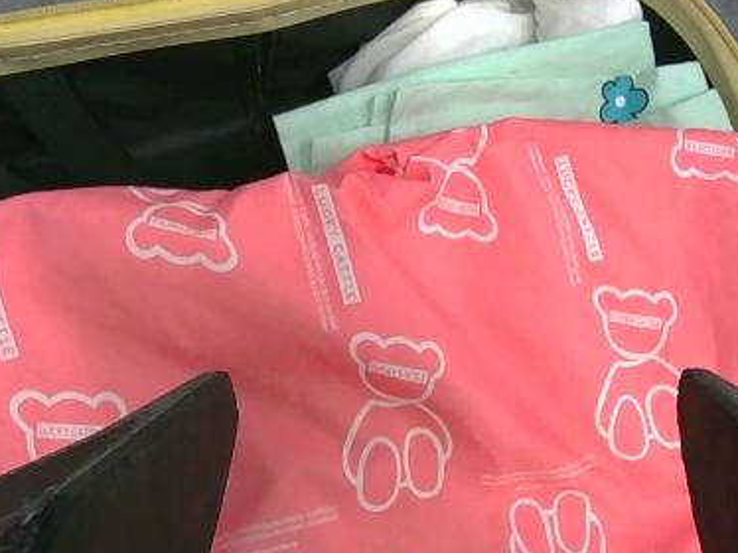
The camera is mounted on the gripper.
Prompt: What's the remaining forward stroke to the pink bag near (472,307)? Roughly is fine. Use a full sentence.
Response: In the gripper's forward direction, the gap from the tips to the pink bag near (472,307) measures 9 centimeters.

